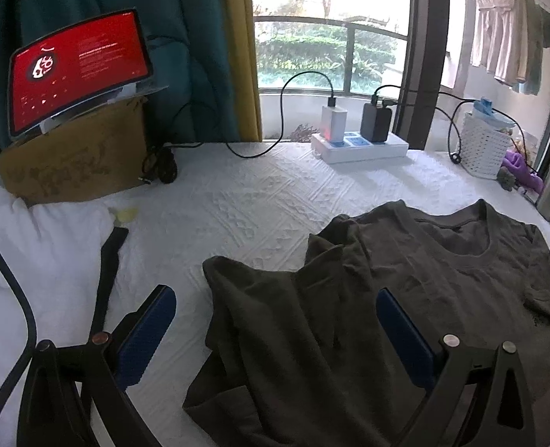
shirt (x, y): (414, 282)
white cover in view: yes
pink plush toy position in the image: no pink plush toy in view
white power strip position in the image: (360, 148)
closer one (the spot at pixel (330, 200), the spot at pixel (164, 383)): the spot at pixel (164, 383)
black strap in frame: yes
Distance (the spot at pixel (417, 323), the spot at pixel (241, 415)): 113 mm
